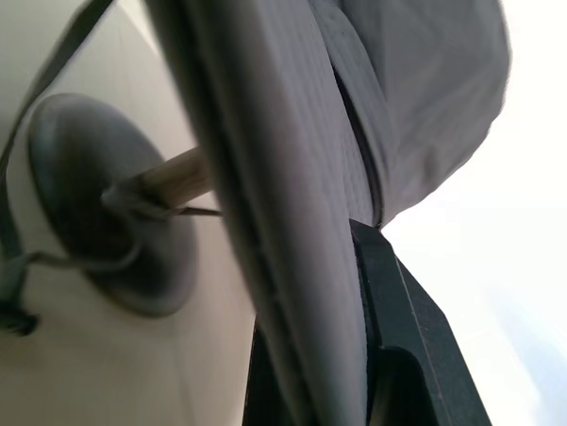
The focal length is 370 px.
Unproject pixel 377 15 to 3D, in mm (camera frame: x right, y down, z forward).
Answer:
(37, -77, 144)

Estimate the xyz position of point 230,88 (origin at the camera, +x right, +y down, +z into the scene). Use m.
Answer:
(-0.007, -0.017, 0.050)

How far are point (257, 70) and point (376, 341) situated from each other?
1.77 inches

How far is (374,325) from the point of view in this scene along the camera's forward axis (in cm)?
6.2

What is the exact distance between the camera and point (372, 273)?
67 millimetres

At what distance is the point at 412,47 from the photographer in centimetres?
15.1

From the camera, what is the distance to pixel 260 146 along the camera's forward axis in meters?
0.052

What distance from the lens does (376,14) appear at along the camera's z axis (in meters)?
0.144

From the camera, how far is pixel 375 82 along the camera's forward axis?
5.82 inches

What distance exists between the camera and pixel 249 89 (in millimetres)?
50

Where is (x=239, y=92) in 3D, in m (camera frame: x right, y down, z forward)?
(-0.006, -0.016, 0.050)

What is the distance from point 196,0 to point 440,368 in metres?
0.062

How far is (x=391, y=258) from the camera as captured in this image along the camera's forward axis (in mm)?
72

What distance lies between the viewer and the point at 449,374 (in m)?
0.056
